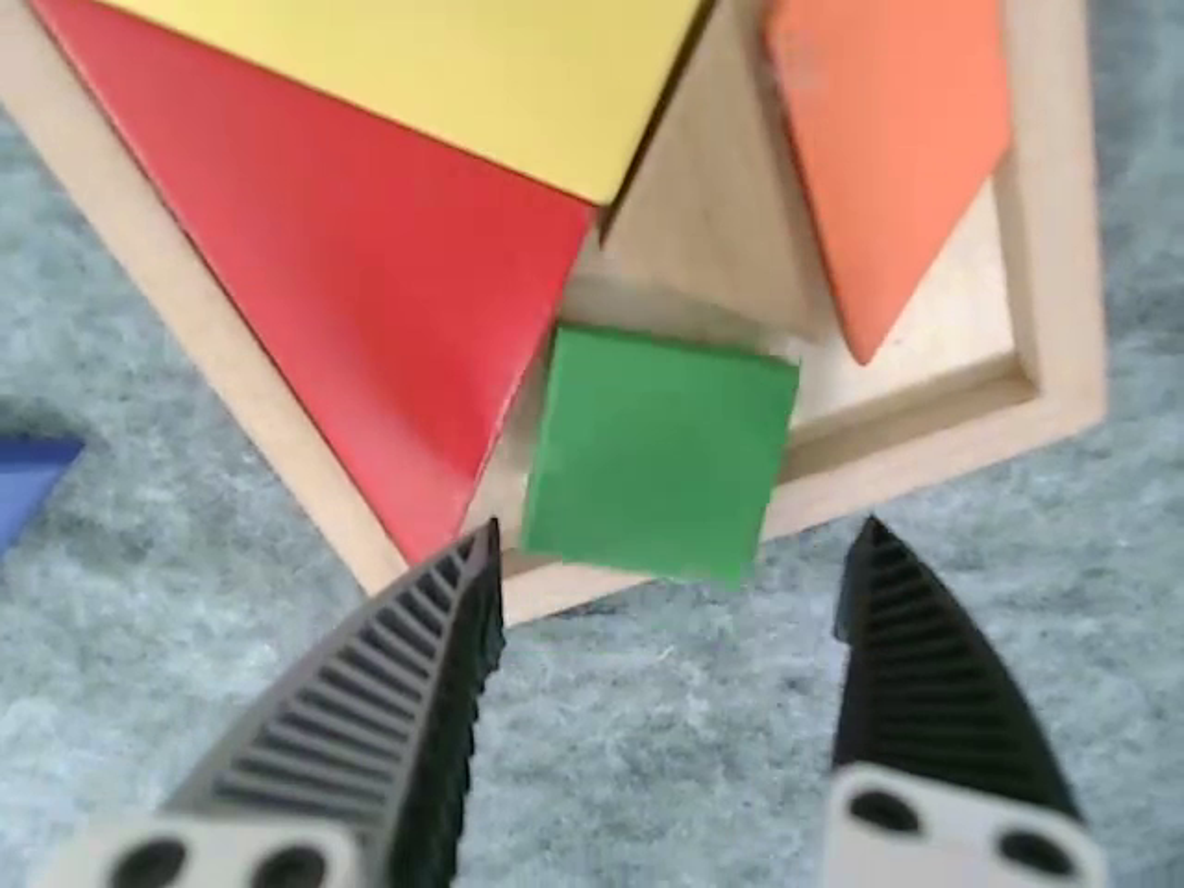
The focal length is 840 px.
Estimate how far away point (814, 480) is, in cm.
13.0
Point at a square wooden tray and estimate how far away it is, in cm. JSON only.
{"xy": [1053, 224], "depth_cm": 11.2}
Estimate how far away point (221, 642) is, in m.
0.162
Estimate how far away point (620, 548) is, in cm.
12.3
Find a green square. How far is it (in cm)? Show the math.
Location: (655, 454)
Endpoints: (538, 435), (776, 477)
Span in pixels = √((776 - 538)² + (477 - 435)²) = 242 px
Physical span ≈ 3.4 cm
Distance from the camera = focal length · physical span / span in pixels = 840 · 3.4 / 242 = 11.8 cm
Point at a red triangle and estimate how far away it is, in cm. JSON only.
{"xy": [350, 261], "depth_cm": 10.8}
